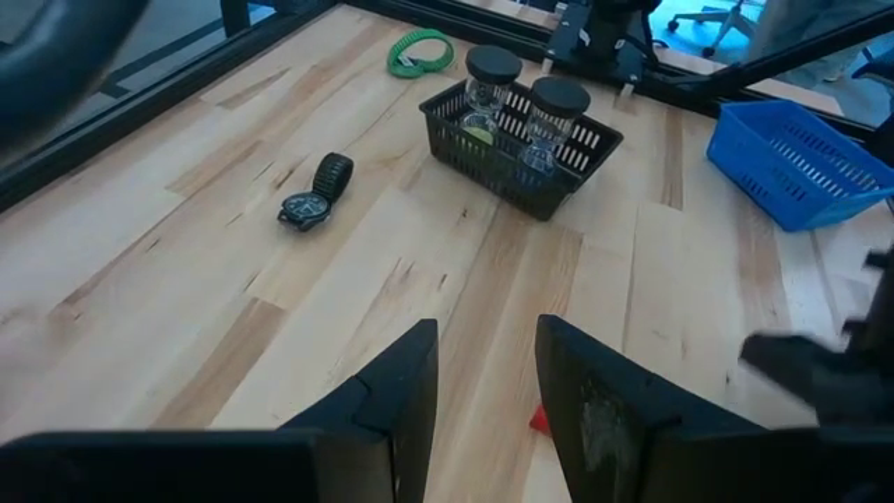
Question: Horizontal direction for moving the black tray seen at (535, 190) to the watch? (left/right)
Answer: left

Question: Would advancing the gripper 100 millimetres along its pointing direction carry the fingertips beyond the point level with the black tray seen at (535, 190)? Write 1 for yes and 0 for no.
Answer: 0

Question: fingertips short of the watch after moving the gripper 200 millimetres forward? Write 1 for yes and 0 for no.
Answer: 1

